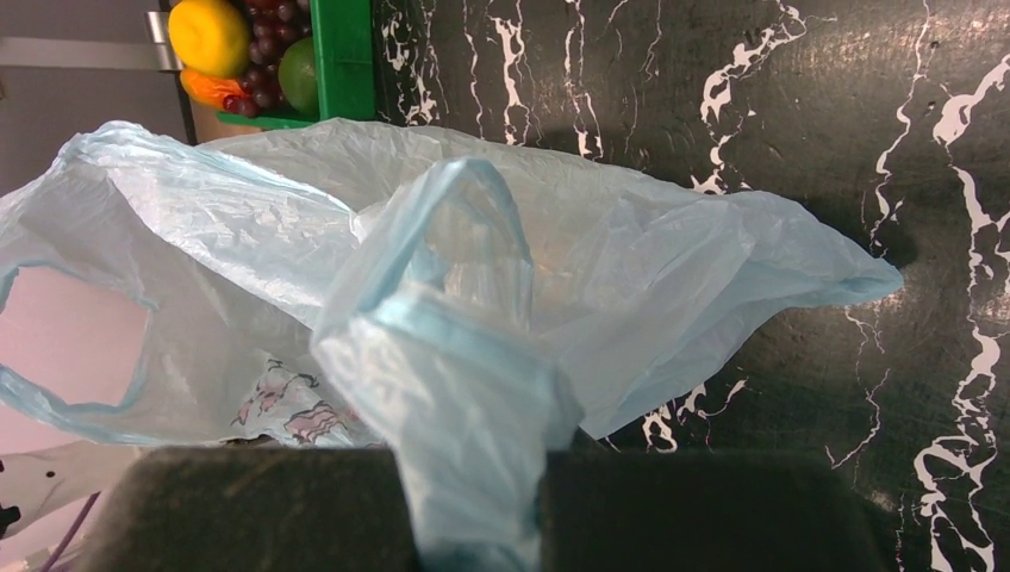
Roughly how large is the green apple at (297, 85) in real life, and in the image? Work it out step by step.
True size ≈ 5.8 cm
Opposite edges: (295, 43), (299, 110)
Size in pixels = √((299 − 295)² + (110 − 43)²) = 67 px
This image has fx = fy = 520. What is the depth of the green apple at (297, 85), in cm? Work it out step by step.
Depth = focal length × true size / size in pixels = 520 × 5.8 / 67 = 45.0 cm
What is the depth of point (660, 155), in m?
0.317
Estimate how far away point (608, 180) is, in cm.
32.1
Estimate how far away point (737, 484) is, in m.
0.033
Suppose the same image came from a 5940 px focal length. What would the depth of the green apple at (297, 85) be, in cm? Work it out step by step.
Depth = focal length × true size / size in pixels = 5940 × 5.8 / 67 = 514.2 cm
